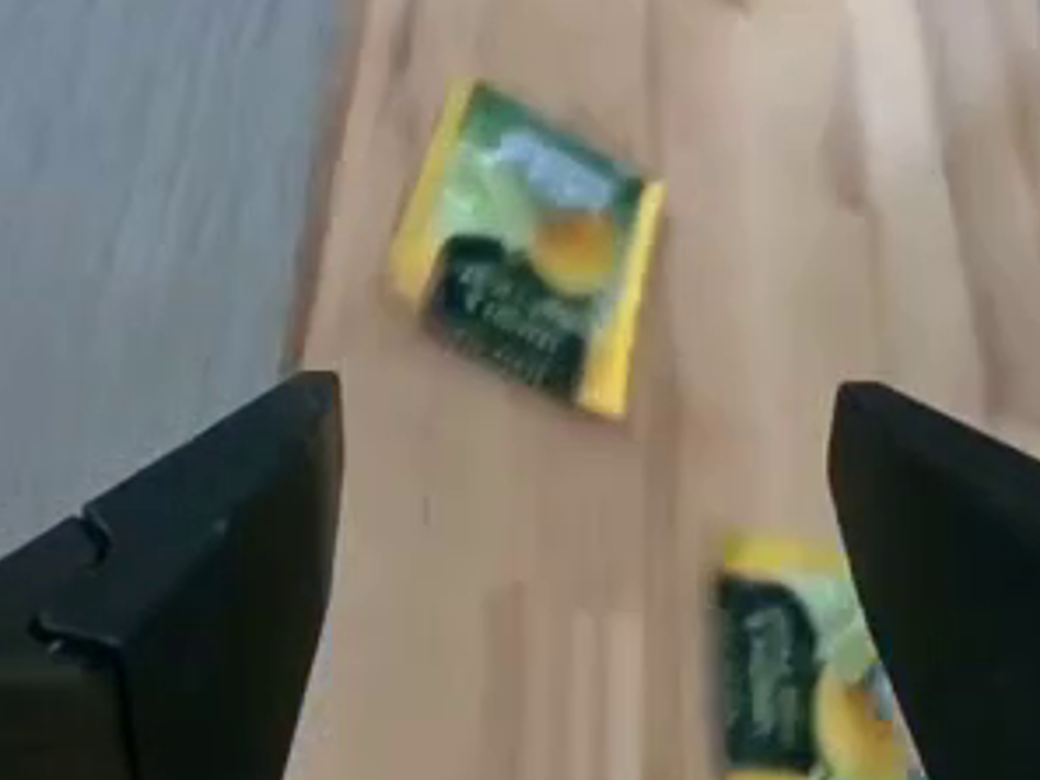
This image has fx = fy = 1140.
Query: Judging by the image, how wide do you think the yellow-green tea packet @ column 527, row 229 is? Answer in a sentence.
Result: The breadth of the yellow-green tea packet @ column 527, row 229 is about 65 mm.
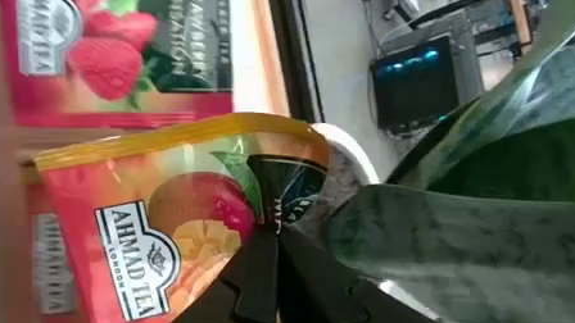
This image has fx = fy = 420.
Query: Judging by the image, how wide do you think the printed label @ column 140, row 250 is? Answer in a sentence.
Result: The breadth of the printed label @ column 140, row 250 is about 18 mm.
